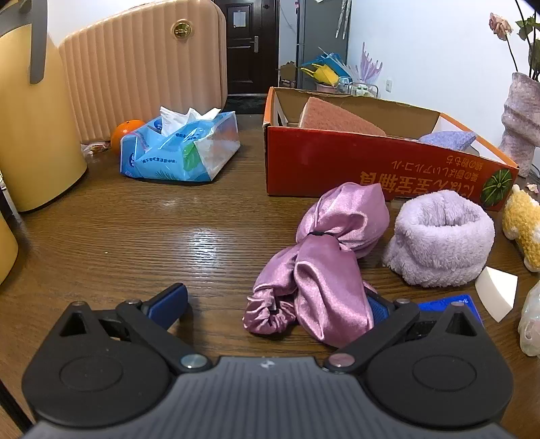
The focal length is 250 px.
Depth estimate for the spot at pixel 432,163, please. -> approximately 0.206 m
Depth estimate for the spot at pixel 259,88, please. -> approximately 4.126 m
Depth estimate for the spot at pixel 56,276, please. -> approximately 0.157 m
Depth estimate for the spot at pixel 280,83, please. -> approximately 3.848 m
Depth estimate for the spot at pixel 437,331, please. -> approximately 0.069 m
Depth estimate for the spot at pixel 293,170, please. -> approximately 0.223 m
